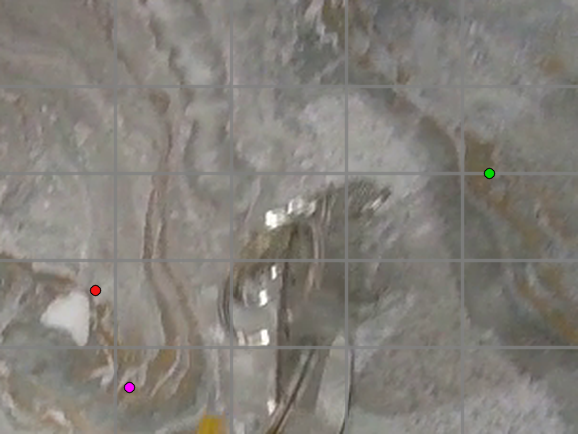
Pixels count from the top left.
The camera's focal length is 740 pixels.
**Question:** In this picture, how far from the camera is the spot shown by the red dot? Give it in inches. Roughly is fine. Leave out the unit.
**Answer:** 10

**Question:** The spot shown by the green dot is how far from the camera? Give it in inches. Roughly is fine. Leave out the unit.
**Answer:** 10

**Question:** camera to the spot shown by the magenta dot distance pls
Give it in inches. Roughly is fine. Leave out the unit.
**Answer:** 10

